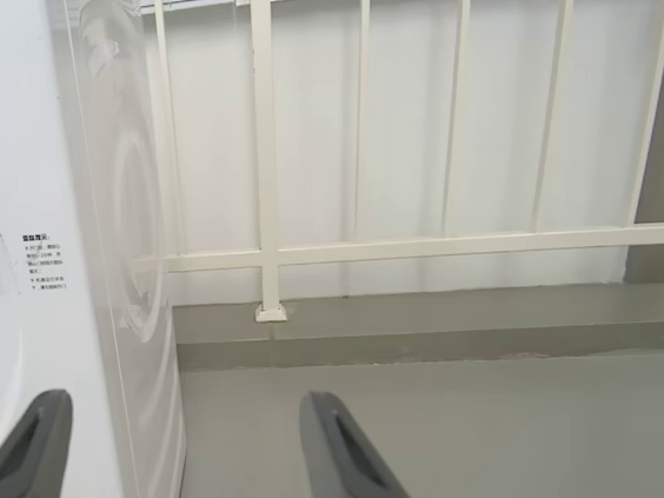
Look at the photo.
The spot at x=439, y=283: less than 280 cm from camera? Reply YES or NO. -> YES
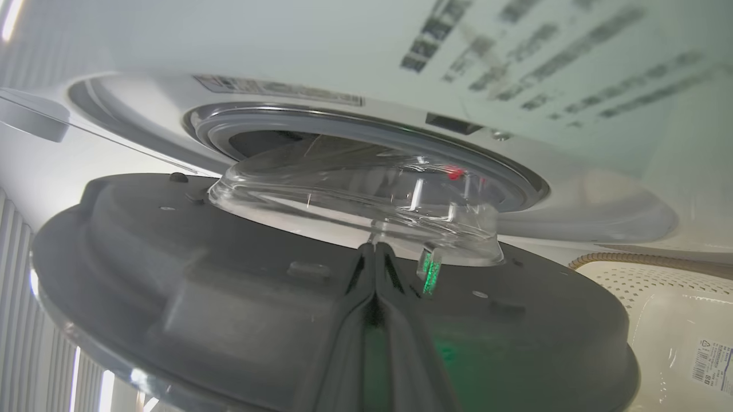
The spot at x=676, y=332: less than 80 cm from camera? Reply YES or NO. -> YES
